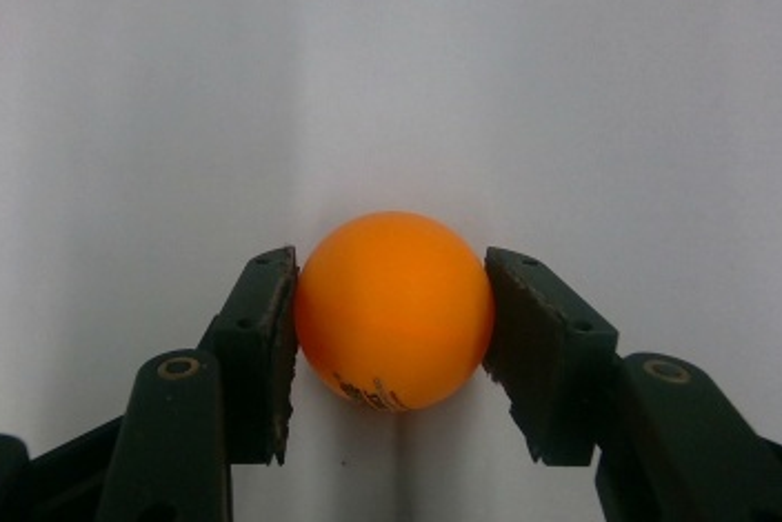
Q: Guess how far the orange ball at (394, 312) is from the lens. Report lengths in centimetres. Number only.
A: 7.4
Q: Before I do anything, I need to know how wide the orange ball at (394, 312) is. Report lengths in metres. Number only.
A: 0.035
